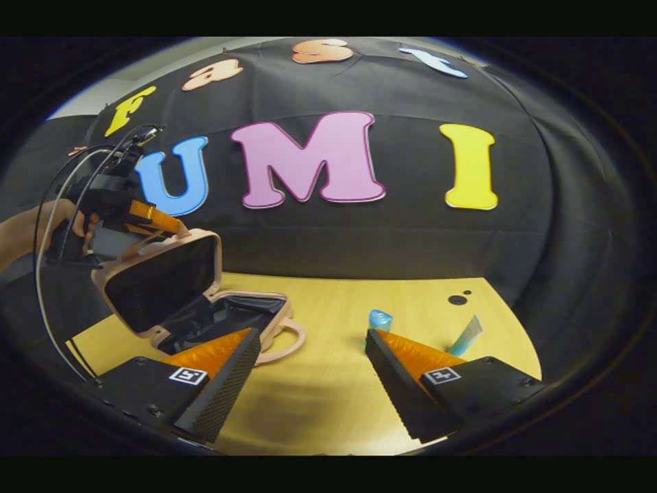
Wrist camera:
Depth to the spot at (302, 258), please. I need it in inches. A rough figure will do. -> around 25 inches
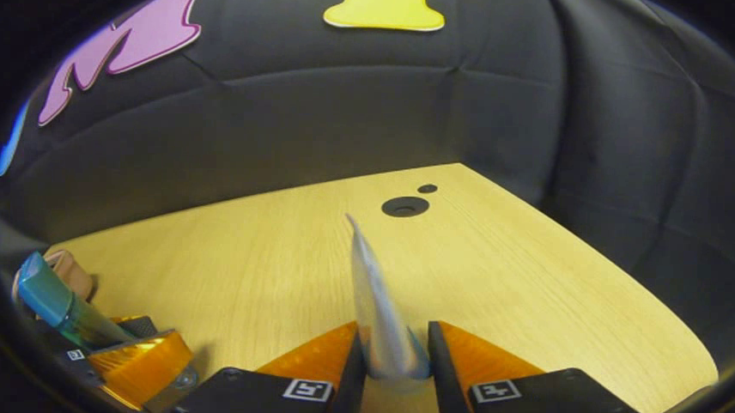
Depth to the spot at (559, 402), please. I need it in inches. A rough figure will do. -> around 2 inches
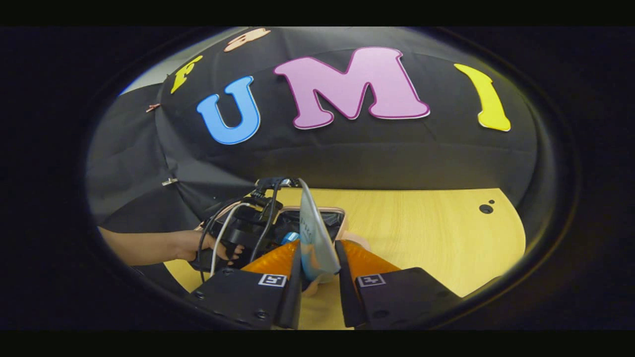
Depth to the spot at (441, 251), please. I need it in inches. A rough figure will do. -> around 10 inches
